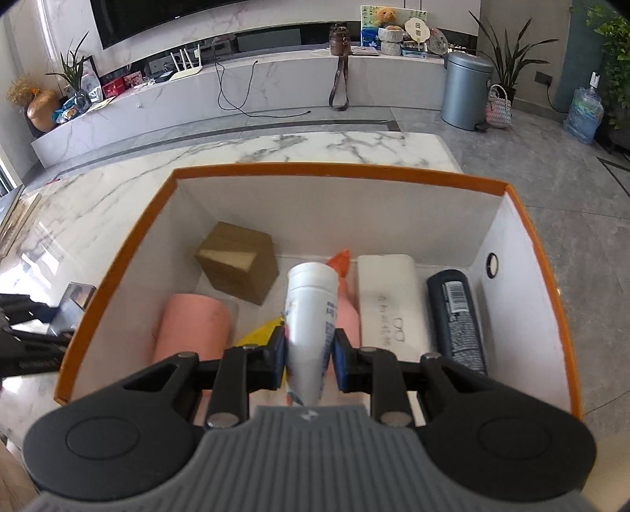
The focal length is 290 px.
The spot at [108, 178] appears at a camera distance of 49 cm.
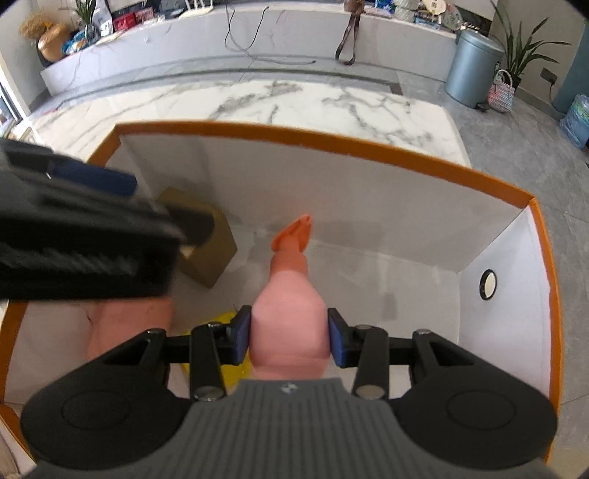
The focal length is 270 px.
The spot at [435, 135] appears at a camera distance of 32 cm.
